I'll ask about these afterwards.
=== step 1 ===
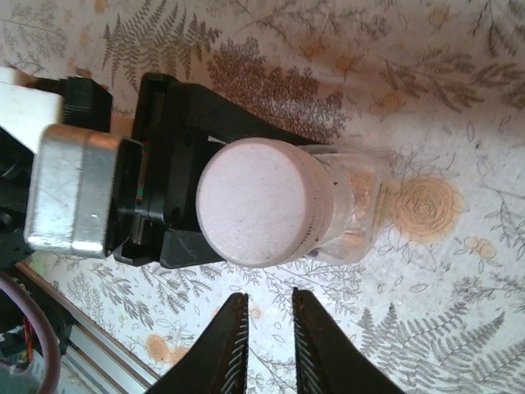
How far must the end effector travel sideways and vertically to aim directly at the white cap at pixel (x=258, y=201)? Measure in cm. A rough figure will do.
Move 0 cm left and 3 cm up to align with the white cap at pixel (x=258, y=201).
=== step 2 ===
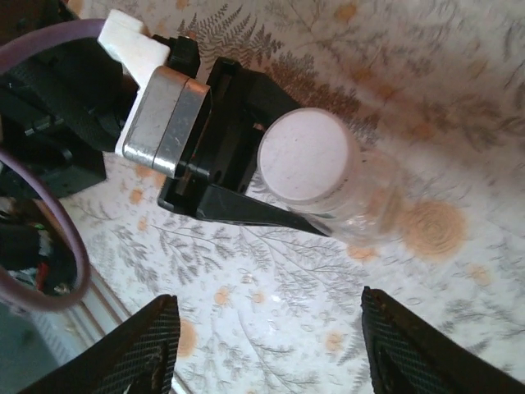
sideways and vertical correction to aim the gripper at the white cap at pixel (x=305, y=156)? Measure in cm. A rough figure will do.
Translate 1 cm right and 3 cm up.
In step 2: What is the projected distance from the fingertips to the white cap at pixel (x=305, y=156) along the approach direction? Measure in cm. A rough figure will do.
About 5 cm along the axis.
